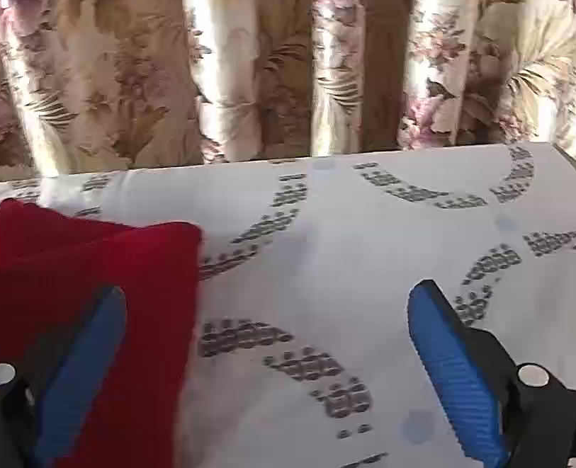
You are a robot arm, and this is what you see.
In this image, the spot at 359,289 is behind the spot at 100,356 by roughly 5.5 in.
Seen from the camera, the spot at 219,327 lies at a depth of 8.6 in.
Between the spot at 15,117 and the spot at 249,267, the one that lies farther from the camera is the spot at 15,117.
